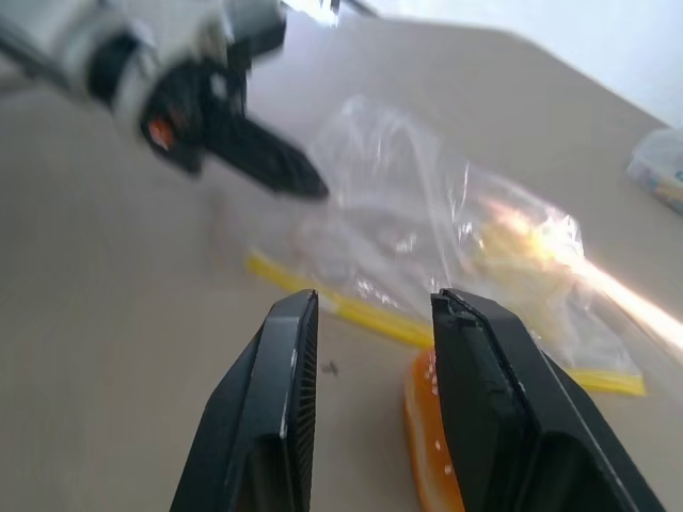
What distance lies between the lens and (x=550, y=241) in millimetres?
329

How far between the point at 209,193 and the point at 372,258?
0.408 feet

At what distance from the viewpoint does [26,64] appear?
0.21 meters

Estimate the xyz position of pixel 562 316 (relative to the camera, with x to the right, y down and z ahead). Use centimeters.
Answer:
(14.9, 3.8, 27.3)

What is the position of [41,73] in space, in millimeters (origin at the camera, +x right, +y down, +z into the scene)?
(-153, -96, 213)

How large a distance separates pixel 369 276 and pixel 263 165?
0.313 feet

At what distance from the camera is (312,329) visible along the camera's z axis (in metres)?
0.08

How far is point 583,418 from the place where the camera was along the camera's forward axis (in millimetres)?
61

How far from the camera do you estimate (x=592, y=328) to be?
0.27 meters

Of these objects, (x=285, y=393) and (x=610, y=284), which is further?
(x=610, y=284)

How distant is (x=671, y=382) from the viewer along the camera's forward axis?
249 millimetres

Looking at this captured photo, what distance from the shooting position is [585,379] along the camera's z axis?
0.24 m

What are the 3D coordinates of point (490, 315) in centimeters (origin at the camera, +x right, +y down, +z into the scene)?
(2.9, 1.1, 7.8)

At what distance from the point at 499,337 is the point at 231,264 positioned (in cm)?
20.8

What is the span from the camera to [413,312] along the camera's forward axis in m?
0.26

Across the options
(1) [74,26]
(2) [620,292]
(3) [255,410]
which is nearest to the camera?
(3) [255,410]

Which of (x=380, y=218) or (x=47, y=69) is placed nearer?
(x=47, y=69)

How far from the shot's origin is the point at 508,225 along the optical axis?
33.3 centimetres

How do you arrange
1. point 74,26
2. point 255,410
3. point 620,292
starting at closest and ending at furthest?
point 255,410, point 74,26, point 620,292

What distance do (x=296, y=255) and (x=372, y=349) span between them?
8.0cm

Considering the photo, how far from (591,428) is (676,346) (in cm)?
28.5

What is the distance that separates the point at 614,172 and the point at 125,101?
472 millimetres

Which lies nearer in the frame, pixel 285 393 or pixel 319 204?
pixel 285 393
